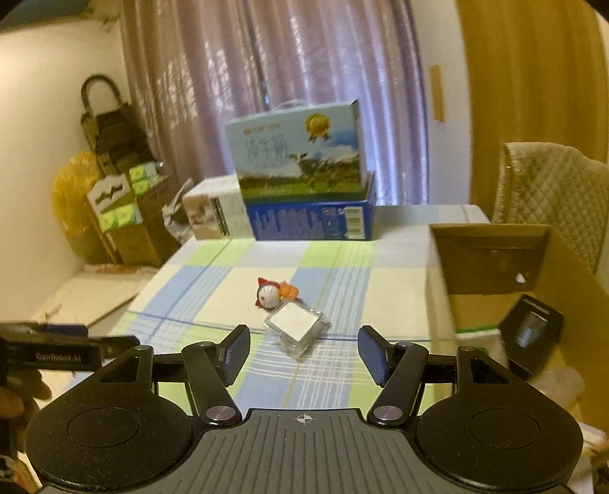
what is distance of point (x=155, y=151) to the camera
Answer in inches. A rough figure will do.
70 in
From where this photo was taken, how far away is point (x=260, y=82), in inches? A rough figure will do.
53 in
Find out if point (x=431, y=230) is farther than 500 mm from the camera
no
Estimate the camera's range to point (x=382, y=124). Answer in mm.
1340 mm
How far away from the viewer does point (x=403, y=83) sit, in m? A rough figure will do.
1.15 m
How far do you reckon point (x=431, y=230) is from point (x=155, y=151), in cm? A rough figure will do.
207 cm
